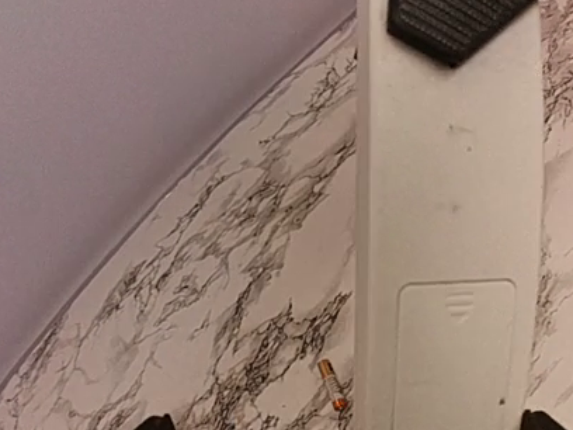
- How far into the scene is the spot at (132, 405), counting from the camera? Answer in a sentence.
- The camera is 43.6 cm from the spot at (132, 405).
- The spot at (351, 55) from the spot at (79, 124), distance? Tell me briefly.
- 37.1 cm
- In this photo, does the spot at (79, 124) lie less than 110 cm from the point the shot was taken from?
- yes
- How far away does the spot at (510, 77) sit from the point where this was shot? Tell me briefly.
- About 7.9 cm.
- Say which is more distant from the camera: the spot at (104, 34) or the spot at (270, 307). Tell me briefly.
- The spot at (104, 34), by depth.
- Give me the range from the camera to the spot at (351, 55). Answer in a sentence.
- I'd estimate 61.8 cm.
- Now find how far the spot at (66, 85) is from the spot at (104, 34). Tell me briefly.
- 7.6 cm or so.
